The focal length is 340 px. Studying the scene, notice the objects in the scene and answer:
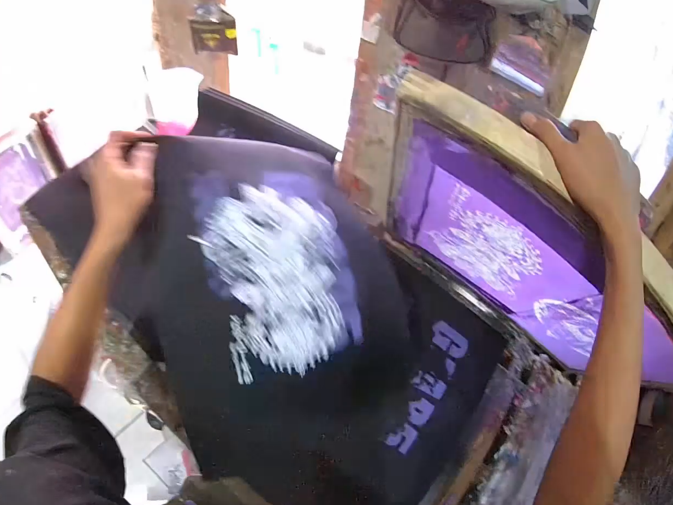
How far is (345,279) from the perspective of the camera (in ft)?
1.511

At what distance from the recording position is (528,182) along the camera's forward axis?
276 millimetres

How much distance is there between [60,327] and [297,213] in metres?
0.341

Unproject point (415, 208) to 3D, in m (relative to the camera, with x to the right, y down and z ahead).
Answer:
(0.122, -0.066, 0.501)

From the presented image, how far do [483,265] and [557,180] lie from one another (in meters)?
0.268

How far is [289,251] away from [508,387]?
0.537 m

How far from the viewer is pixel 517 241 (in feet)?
1.202

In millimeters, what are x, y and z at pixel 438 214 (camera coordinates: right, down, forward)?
(149, -53, 470)

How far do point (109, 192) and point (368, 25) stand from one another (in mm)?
581

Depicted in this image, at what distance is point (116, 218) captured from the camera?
318mm

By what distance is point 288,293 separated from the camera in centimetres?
43.3

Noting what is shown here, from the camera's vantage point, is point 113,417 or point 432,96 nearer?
point 432,96

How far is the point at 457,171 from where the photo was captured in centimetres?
34.5

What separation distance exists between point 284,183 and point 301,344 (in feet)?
0.752

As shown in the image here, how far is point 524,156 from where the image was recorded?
0.869 ft

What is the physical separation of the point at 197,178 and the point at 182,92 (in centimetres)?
51.5

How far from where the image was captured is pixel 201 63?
2.779 feet

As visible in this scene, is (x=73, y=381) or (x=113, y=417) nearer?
(x=73, y=381)

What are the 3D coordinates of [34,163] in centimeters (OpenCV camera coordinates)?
(-135.2, -44.2, 103.6)

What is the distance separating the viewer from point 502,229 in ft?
1.226
